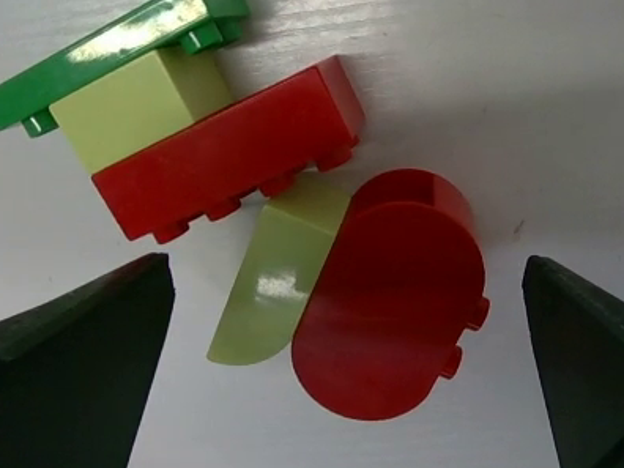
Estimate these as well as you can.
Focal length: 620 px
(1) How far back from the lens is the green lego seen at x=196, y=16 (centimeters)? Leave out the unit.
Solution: 13.7
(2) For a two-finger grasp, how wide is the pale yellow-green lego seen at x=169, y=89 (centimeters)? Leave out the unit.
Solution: 1.9
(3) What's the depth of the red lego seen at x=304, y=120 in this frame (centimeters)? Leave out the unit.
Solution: 14.2
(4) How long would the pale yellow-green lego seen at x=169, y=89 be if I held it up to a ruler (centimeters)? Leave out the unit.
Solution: 4.0
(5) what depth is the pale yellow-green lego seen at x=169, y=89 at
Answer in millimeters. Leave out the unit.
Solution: 142
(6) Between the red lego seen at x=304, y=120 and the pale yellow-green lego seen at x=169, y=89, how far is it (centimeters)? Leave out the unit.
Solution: 3.2
